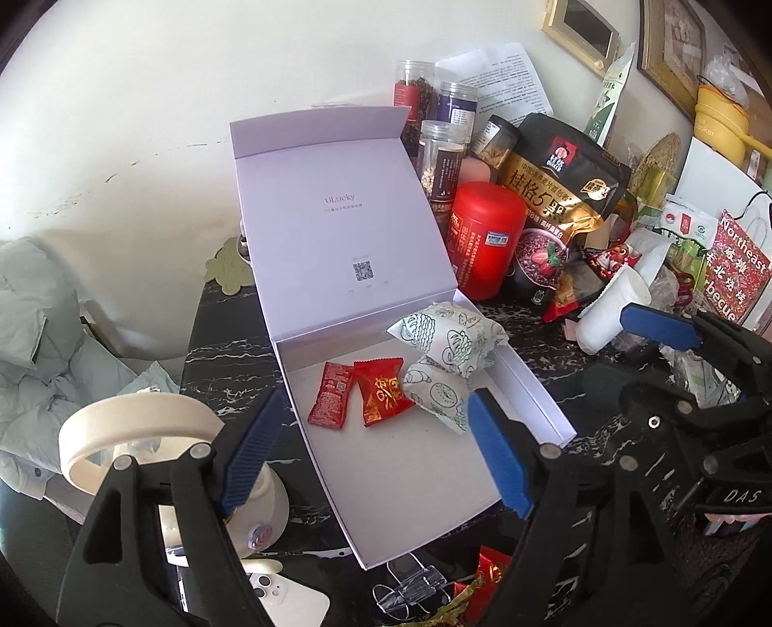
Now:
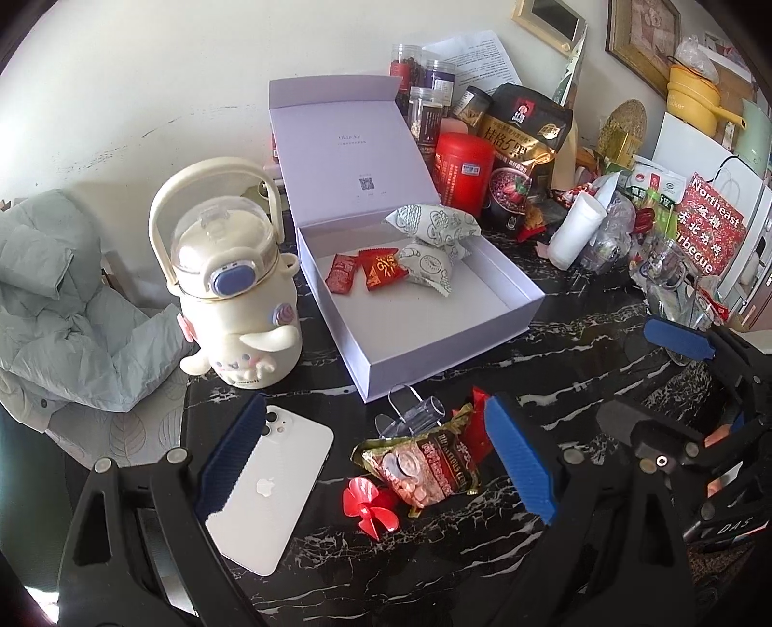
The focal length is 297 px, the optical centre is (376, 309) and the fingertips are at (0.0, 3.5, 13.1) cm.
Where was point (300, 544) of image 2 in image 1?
out of view
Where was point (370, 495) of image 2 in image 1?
out of view
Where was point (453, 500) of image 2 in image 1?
out of view
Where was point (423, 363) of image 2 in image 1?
[426, 537]
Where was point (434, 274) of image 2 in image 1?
[448, 408]
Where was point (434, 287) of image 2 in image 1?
[447, 424]
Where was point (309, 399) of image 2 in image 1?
[302, 560]
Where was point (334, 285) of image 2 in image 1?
[323, 417]
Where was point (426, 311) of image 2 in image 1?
[435, 457]
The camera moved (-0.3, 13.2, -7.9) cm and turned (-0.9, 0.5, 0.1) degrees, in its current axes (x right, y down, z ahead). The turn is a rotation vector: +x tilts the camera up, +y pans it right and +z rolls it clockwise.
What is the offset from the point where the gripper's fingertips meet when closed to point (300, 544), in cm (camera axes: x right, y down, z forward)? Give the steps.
In image 1: out of view, so can't triangulate
Estimated depth: about 17.0 cm
Right of the camera: about -5.9 cm
Down from the camera: about 18.3 cm
From the fingertips = (right, down, depth) - fingertips = (-5.9, 18.3, 17.0) - (0.0, 3.5, 13.1) = (-5.9, 14.8, 3.9) cm
Between the fingers? no
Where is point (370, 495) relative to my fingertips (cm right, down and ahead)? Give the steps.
In image 1: out of view, so can't triangulate
Estimated depth: about 17.6 cm
Right of the camera: about -0.4 cm
Down from the camera: about 12.9 cm
From the fingertips = (right, down, depth) - fingertips = (-0.4, 12.9, 17.6) - (0.0, 3.5, 13.1) = (-0.4, 9.4, 4.5) cm
Between the fingers? no
